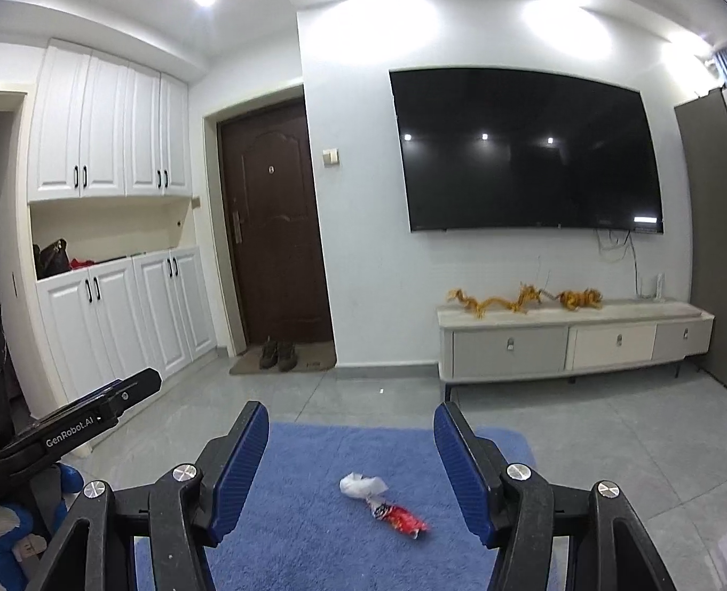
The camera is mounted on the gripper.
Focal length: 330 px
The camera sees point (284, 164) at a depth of 8 ft.
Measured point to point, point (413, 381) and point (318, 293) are 4 ft apart.
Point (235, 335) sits 8 ft from the camera.
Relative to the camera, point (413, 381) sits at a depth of 6 ft.
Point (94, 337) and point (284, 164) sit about 6 ft from each other.
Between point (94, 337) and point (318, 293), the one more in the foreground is point (94, 337).
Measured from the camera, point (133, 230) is 6 ft away.
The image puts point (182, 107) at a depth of 7 ft.
